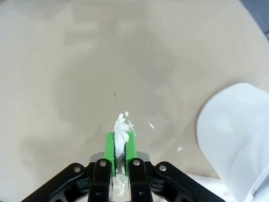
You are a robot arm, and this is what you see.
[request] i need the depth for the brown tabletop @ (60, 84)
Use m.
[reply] Around 0.174 meters.
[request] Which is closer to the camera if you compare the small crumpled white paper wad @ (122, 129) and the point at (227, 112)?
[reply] The nearer one is the small crumpled white paper wad @ (122, 129).
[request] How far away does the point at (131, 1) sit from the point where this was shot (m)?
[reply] Approximately 0.150 meters.
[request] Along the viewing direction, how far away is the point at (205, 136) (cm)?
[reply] 20.7 centimeters from the camera.
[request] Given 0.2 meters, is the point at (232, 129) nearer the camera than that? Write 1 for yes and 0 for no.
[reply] 1
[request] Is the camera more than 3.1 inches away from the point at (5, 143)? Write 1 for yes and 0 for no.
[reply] 1
